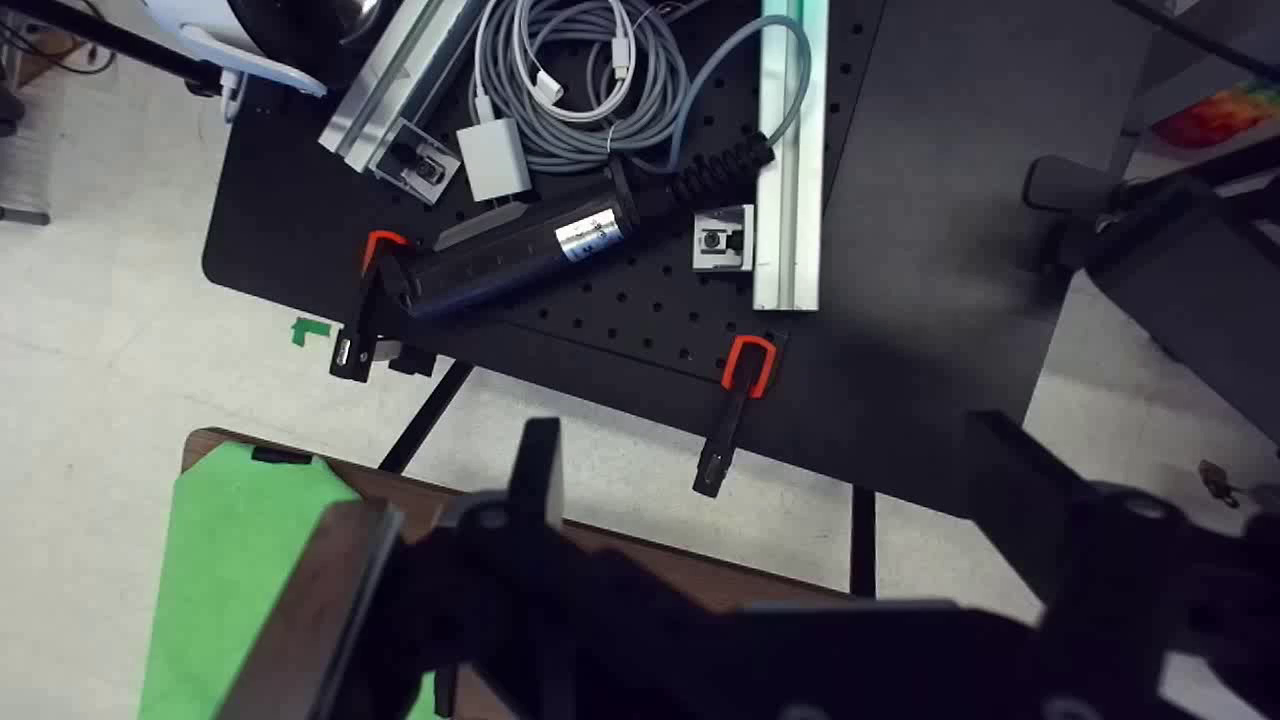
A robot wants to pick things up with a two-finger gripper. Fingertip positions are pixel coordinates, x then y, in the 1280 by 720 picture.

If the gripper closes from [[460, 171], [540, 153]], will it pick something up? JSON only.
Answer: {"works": true}

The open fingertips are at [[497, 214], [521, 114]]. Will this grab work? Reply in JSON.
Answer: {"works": false, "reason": "blocked"}

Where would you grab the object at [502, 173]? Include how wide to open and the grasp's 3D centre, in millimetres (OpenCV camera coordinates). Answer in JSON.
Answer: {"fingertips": [[462, 172], [538, 152]], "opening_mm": 57, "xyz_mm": [-94, -131, 483]}

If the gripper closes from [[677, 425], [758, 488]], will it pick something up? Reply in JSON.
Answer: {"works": true}

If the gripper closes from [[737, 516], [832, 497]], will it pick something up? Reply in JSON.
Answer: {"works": false, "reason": "misses"}

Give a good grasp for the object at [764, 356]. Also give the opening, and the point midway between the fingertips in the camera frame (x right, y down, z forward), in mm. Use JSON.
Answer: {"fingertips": [[703, 403], [760, 420]], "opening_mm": 36, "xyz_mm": [55, 31, 451]}

